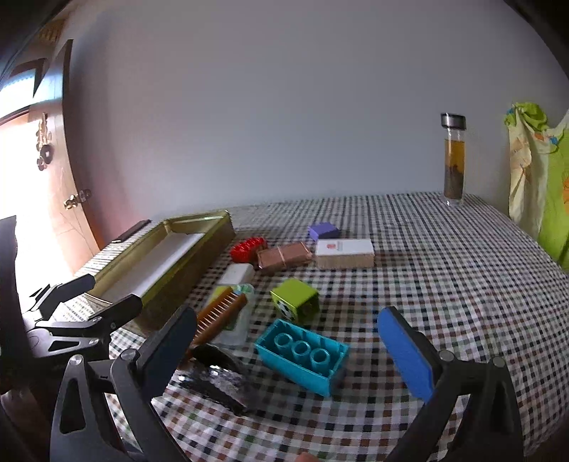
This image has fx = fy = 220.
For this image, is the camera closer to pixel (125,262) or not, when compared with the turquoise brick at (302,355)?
no
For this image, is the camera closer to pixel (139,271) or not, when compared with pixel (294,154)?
yes
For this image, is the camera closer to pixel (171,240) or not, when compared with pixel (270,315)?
no
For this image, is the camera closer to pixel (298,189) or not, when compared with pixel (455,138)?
no
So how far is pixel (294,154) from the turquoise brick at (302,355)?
48.5 cm
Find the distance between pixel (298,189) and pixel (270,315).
40.1 cm
